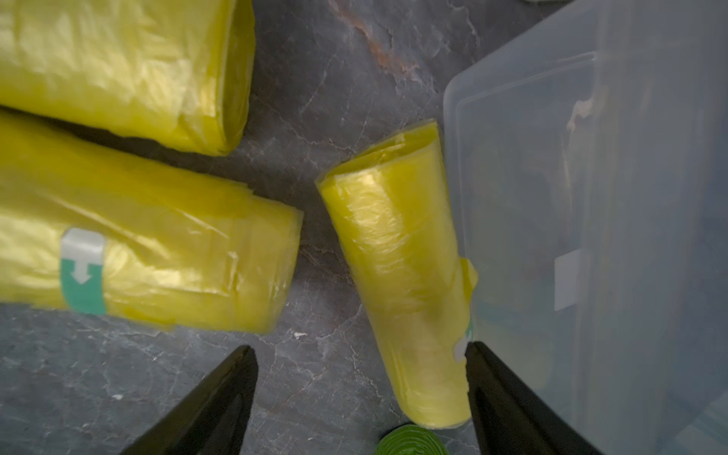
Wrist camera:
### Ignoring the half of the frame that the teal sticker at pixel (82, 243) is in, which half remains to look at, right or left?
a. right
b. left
a

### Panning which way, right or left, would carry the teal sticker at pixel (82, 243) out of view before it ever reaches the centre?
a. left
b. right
b

